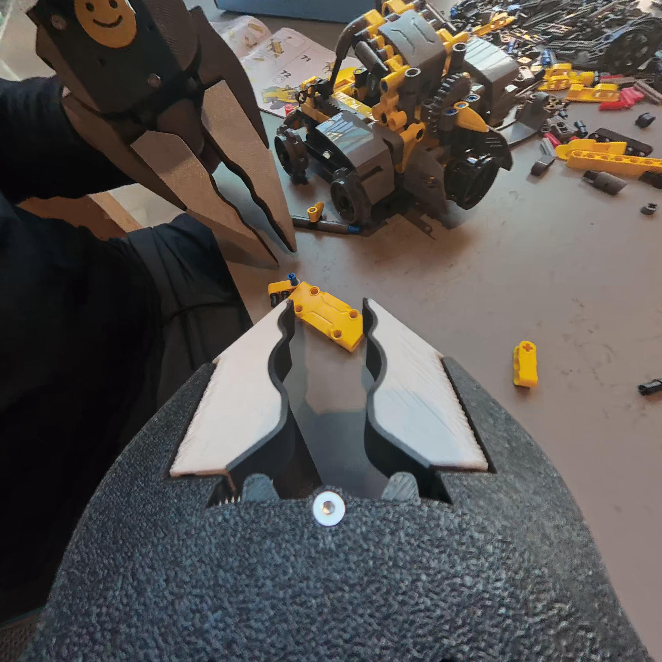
Which is further off, the point at x=459, y=198 or the point at x=638, y=585?
a) the point at x=459, y=198
b) the point at x=638, y=585
a
How far does the point at x=224, y=313 sit from the point at x=459, y=198?
a) 22.0 inches
b) 10.6 inches
c) 45.7 inches
b
I'd like the distance from the camera to the point at x=224, y=313.
a) 27.2 inches
b) 56.6 inches
c) 13.1 inches
c
Range to the point at x=520, y=133?
a) 8.8 inches
b) 18.5 inches
a
Is the camera more than 7 inches away from the point at x=105, y=356?
a) No
b) Yes
b
